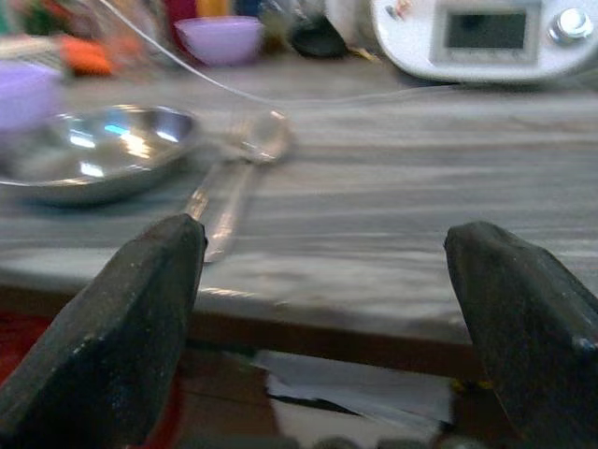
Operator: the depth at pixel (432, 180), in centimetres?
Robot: Maybe 28.8cm.
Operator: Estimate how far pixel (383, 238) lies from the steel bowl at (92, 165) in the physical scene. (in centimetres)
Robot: Just about 25.3cm.
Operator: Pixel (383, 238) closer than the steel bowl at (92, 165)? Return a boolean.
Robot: true
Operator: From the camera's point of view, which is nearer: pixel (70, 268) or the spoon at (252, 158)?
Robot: The nearer one is pixel (70, 268).
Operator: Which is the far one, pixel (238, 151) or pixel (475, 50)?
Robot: Probably pixel (475, 50).
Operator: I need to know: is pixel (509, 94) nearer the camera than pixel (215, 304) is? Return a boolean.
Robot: false
